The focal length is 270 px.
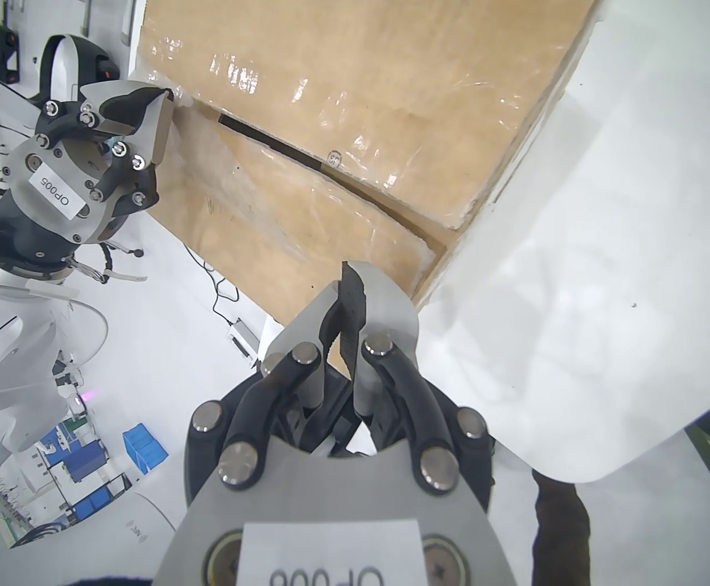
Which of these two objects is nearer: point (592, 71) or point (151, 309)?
point (592, 71)

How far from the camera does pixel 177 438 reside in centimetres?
245.8

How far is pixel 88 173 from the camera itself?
170 mm

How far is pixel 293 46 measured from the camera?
0.138 metres

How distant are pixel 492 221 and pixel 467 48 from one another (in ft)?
0.607

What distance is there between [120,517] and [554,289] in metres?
0.646

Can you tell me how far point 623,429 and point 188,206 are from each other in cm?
46.9

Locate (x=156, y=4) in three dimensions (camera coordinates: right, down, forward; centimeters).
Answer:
(-15.0, -22.0, 18.5)

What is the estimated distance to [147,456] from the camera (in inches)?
104.39

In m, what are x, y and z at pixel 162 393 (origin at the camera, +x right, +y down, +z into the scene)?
(-1.654, 0.998, 2.331)

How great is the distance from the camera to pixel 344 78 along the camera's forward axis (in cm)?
12.9

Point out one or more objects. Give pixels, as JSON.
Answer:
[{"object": "thin cable", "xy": [218, 296]}]

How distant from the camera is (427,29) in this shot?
0.105 m

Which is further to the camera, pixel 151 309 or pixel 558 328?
pixel 151 309

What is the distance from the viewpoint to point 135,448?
269.0cm

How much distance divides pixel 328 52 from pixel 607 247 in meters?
0.263

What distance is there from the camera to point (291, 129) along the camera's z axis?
0.152 meters

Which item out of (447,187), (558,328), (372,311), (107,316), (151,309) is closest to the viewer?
(372,311)
